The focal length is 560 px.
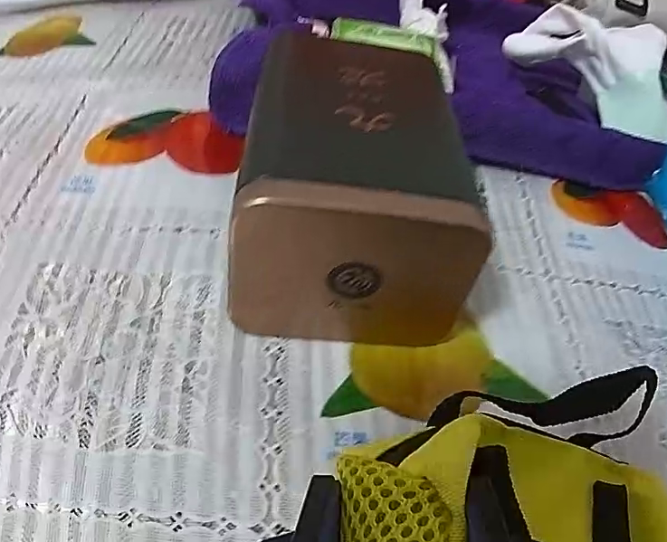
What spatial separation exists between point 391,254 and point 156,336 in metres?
0.087

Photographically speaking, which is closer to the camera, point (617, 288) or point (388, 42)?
point (617, 288)

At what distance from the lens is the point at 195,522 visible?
0.480ft

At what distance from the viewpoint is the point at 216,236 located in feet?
0.740

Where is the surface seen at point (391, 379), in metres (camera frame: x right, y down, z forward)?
(0.020, 0.038, 0.193)

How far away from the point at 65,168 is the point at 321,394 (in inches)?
6.56

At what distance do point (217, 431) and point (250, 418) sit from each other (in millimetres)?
12

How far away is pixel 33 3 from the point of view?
1.184ft

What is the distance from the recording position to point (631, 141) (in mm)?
284

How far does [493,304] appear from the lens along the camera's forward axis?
22.5 cm

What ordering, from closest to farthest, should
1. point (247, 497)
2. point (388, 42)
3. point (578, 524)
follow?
point (578, 524) < point (247, 497) < point (388, 42)

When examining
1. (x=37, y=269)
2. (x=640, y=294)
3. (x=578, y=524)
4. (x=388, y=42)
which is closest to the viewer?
(x=578, y=524)

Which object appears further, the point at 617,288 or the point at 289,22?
the point at 289,22

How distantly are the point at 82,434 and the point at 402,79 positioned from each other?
0.175 meters

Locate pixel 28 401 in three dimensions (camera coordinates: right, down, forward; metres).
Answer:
(-0.103, 0.039, 0.163)

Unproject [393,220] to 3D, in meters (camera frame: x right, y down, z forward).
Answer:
(0.017, -0.015, 0.161)

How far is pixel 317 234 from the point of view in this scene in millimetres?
163

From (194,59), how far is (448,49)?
0.184 meters

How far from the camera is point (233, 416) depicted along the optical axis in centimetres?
17.2

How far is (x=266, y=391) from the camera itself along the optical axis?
0.593 ft

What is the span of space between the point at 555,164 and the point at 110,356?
0.792 ft

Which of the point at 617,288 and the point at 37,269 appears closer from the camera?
the point at 37,269

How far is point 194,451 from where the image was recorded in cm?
16.2
